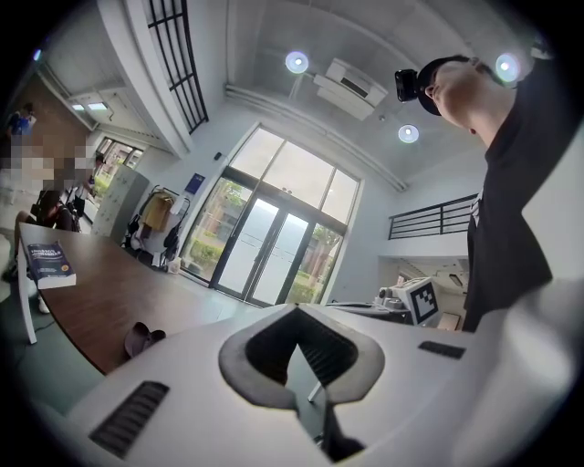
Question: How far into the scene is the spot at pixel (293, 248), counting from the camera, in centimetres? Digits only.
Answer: 331

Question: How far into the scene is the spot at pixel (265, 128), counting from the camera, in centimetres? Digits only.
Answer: 344

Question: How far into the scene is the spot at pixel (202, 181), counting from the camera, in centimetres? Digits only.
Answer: 262

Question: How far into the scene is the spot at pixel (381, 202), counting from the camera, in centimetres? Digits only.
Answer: 382

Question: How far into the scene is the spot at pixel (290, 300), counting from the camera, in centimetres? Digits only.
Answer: 315

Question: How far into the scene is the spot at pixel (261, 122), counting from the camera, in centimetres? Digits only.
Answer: 331

